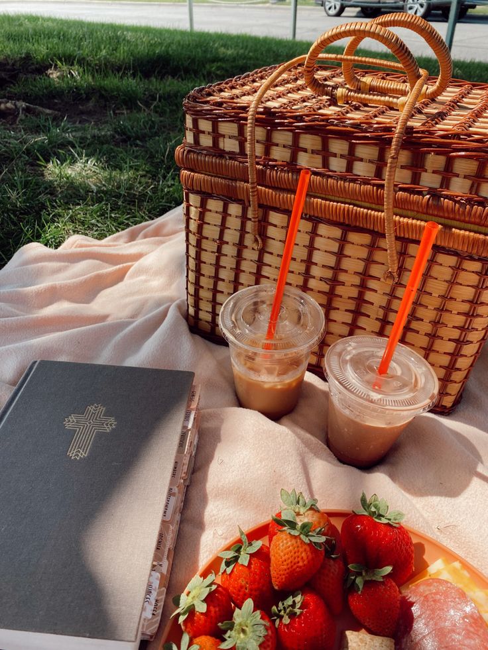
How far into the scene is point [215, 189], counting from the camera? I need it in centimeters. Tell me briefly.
It's 66.4 centimeters away.
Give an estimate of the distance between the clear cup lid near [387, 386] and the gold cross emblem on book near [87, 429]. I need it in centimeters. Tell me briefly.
Close to 24.5 centimeters.
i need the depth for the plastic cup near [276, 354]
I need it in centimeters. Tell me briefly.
It's 62.0 centimeters away.
